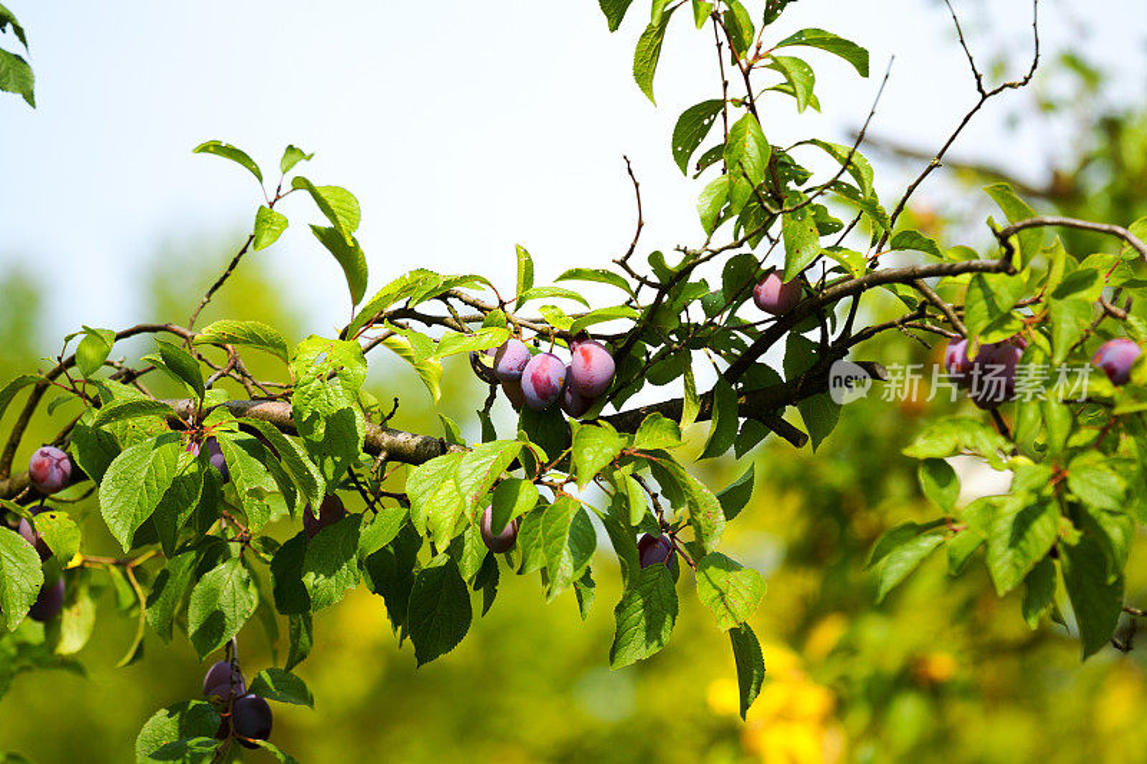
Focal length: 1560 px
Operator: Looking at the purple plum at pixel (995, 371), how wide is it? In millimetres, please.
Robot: About 27mm, judging by the image.
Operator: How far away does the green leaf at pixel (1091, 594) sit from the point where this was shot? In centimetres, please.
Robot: About 86.2cm from the camera.
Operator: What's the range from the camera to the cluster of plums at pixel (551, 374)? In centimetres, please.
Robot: Its depth is about 101.0cm.
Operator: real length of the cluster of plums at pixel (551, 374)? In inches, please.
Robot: I'd put the cluster of plums at pixel (551, 374) at 3.6in.
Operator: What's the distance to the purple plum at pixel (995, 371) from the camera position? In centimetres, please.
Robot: That's 93.4cm.
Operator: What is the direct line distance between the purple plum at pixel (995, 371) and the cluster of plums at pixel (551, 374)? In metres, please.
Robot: About 0.278m.
